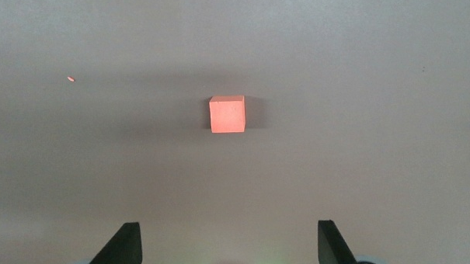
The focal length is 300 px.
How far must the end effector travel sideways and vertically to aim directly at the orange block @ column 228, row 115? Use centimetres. left: 2.6; up: 1.6
